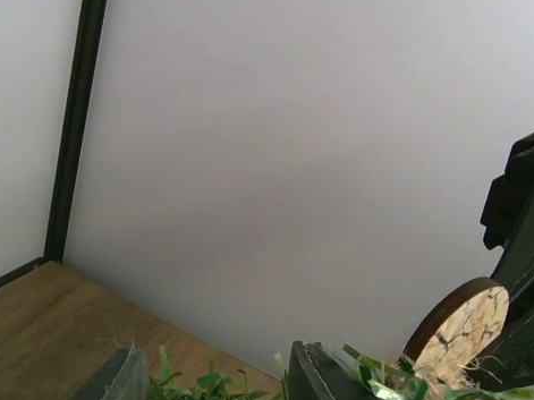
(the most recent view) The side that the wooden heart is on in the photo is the right.
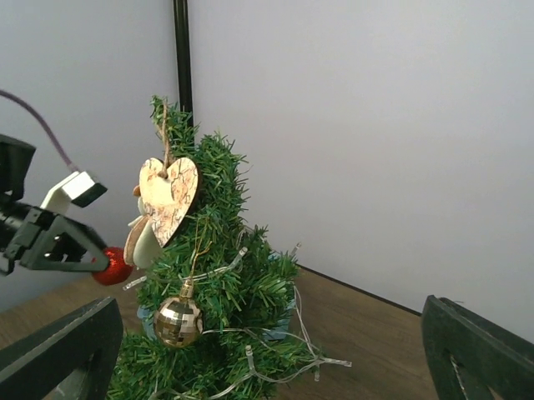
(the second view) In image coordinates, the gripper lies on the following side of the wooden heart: right.
